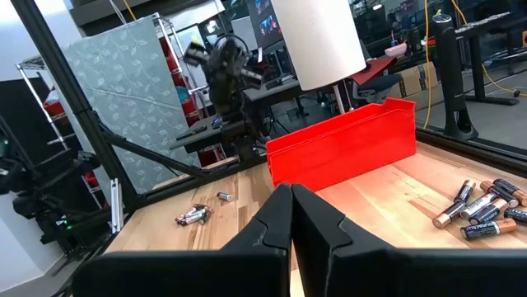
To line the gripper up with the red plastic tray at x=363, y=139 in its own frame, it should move 16 centimetres to the right and 10 centimetres down.
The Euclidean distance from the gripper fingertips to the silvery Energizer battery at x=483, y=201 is 33 centimetres.
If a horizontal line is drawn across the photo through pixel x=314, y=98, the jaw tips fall below it.
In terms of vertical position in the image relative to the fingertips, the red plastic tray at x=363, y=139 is further up.
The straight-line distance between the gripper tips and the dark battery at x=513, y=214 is 32 centimetres.
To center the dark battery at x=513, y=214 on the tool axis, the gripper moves 26 centimetres to the right and 11 centimetres down.
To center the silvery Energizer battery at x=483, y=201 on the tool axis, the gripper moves 25 centimetres to the right and 11 centimetres down.
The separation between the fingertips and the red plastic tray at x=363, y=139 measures 42 centimetres.
